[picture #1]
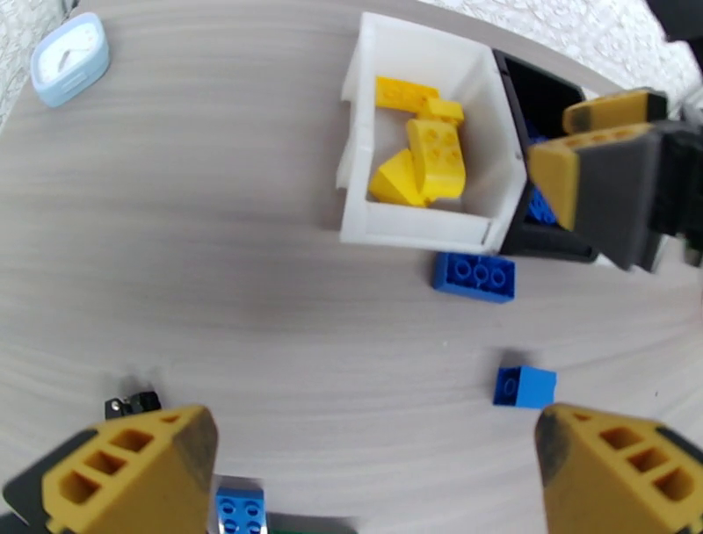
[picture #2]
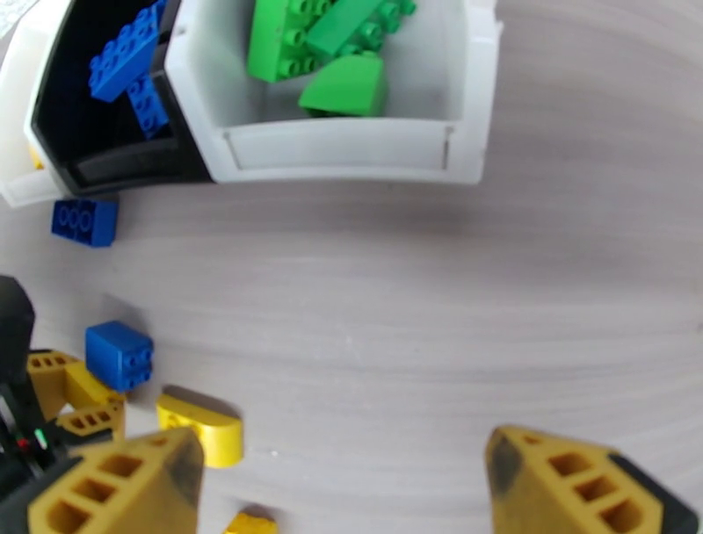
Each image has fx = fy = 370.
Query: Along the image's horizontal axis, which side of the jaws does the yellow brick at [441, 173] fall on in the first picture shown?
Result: right
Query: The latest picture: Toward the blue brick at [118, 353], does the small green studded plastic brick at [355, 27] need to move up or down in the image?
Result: down
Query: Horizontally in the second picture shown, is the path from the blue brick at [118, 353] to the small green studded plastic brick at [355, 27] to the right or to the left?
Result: right
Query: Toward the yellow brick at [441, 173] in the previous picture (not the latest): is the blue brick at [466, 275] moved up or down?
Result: up
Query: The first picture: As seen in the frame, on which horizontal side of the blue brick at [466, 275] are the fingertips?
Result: left
